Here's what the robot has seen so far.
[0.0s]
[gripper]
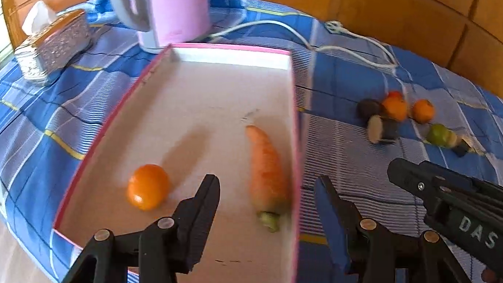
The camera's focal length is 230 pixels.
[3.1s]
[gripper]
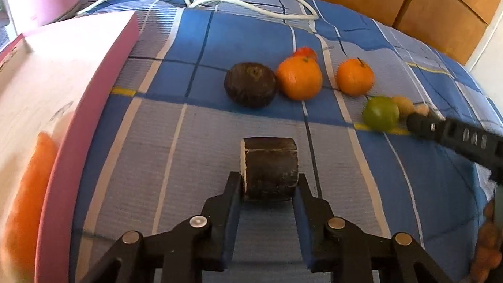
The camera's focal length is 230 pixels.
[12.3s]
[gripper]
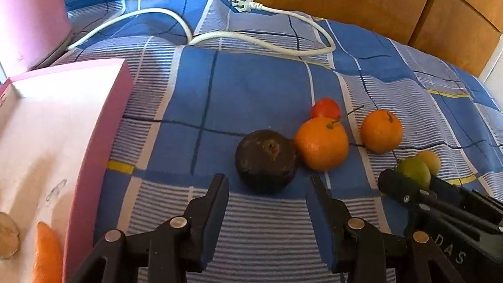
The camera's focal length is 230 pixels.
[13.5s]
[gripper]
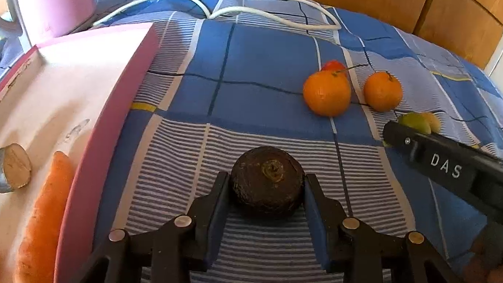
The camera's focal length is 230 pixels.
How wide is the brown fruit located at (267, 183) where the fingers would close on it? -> about 0.037 metres
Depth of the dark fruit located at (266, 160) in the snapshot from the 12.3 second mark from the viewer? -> about 0.135 metres
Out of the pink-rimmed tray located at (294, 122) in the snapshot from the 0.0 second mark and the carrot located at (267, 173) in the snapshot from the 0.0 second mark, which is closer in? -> the carrot
